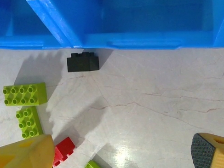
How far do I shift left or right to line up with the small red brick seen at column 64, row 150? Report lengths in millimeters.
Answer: 80 millimeters left
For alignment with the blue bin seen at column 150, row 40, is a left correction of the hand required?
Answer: No
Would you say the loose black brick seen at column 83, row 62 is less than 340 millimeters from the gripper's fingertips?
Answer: Yes
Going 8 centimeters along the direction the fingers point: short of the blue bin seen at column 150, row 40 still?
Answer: Yes
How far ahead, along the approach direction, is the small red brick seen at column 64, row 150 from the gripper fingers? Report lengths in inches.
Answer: 4 inches
